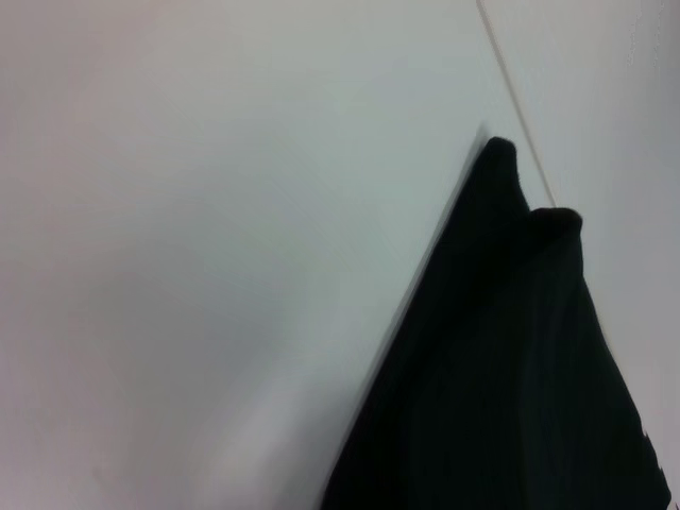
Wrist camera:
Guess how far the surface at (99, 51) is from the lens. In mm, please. Seen from the camera, the surface at (99, 51) lies at a depth of 142 millimeters.
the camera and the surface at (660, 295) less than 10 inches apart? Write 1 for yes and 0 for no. 0
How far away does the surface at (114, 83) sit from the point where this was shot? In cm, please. The distance between the lens and the surface at (114, 83) is 14.5 centimeters.
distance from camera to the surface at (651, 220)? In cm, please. From where the picture was taken, the surface at (651, 220) is about 52.3 centimeters away.
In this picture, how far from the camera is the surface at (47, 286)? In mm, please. The camera is separated from the surface at (47, 286) by 129 millimeters.
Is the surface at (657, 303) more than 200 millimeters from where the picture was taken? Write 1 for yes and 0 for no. 1
